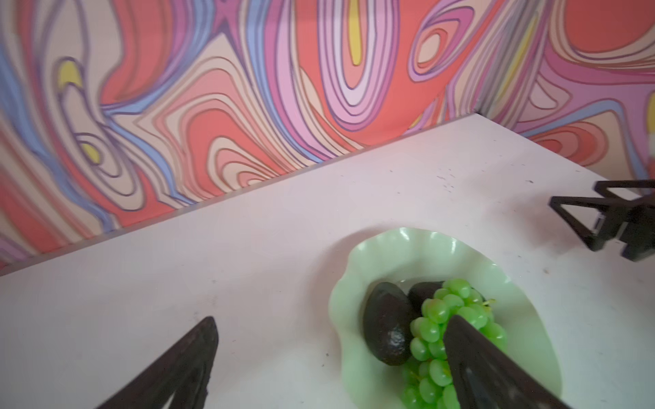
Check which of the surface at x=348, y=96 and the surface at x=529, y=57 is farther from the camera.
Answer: surface at x=529, y=57
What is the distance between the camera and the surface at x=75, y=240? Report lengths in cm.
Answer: 41.7
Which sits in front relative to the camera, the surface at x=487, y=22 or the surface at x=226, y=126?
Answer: surface at x=226, y=126
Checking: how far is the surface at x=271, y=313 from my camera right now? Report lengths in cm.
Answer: 31.2
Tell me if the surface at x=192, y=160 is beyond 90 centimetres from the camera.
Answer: no
